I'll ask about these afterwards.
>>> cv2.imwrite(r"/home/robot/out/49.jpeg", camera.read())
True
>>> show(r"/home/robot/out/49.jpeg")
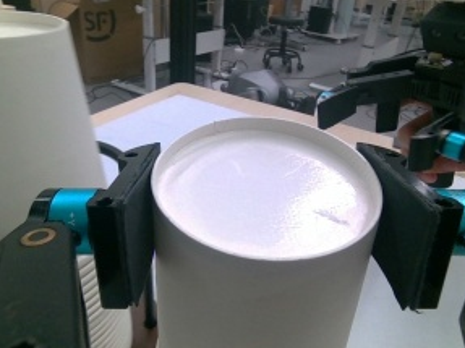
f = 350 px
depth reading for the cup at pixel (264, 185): 8.9 cm
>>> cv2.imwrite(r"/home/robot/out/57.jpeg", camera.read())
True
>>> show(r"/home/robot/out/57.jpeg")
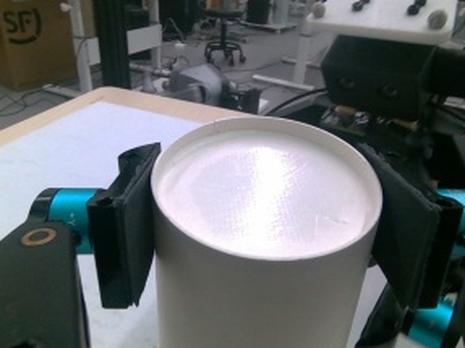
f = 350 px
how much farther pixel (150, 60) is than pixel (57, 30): 45.3 cm
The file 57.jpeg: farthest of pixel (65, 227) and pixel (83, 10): pixel (83, 10)
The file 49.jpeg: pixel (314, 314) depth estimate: 7.6 cm
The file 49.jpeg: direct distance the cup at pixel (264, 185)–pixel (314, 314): 3.2 cm
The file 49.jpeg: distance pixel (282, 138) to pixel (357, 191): 2.7 cm
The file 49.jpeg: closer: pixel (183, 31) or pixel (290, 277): pixel (290, 277)
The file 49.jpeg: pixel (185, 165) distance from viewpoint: 9.2 cm
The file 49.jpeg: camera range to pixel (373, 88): 26.4 cm
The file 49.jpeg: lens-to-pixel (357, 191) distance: 8.8 cm
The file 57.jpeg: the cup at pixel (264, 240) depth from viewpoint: 7.6 cm
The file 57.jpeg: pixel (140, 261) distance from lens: 8.3 cm
